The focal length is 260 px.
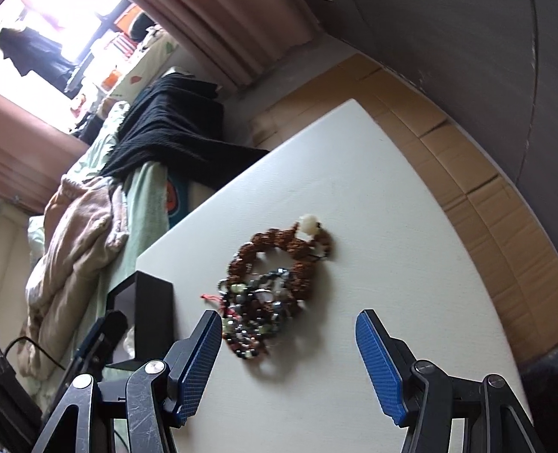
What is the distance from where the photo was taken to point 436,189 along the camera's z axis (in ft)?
2.000

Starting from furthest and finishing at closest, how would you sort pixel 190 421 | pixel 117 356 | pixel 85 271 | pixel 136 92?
1. pixel 136 92
2. pixel 85 271
3. pixel 117 356
4. pixel 190 421

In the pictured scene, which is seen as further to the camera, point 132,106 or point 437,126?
point 132,106

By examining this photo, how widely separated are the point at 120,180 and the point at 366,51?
3.704ft

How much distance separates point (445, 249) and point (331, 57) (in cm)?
135.0

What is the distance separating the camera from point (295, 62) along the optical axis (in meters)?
1.315

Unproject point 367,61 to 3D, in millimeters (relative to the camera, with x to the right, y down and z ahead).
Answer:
(393, -770, 996)

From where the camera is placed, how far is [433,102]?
2.349 ft

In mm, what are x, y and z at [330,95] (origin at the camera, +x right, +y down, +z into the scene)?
(213, -565, 1021)

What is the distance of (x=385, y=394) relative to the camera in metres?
0.071

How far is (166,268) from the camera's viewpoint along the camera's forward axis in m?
0.359

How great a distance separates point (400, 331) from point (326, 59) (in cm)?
139.7

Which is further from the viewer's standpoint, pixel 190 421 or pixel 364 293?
pixel 190 421

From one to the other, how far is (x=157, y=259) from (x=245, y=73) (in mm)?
1359

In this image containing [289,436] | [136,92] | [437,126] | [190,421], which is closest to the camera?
[289,436]

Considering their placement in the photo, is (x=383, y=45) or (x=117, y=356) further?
(x=383, y=45)

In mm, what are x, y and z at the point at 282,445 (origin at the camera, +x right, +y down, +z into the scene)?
(1, 181, 164)

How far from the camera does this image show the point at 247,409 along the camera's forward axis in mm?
198

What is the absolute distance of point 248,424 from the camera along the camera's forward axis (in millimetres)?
190

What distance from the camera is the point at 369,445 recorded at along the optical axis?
13.1cm

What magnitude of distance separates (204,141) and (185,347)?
2.685ft

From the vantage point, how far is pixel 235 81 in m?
1.398

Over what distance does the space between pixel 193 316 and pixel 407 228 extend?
247mm
